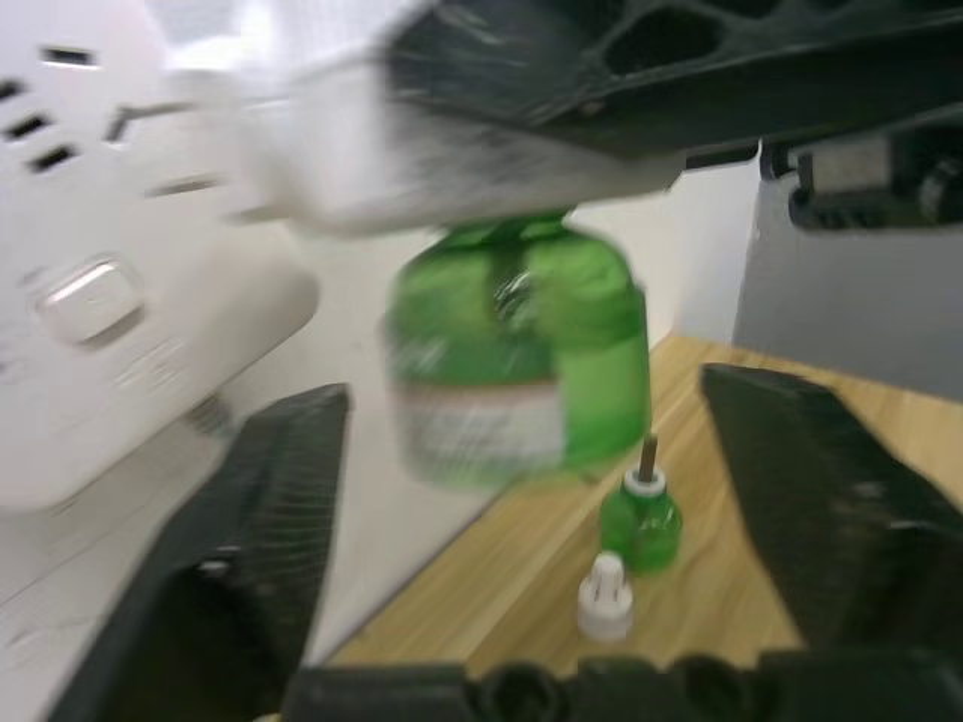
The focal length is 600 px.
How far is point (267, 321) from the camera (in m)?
0.147
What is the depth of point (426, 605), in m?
0.337
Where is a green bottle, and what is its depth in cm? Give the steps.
Position in the image: (640, 519)
Opposite edges: (637, 469), (643, 571)
Size in the image = sqrt((643 - 637)^2 + (571 - 469)^2) = 102 px
Real size ≈ 5.9 cm
Distance = focal length * real size / size in the image = 600 * 5.9 / 102 = 34.7 cm
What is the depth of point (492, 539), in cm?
37.5
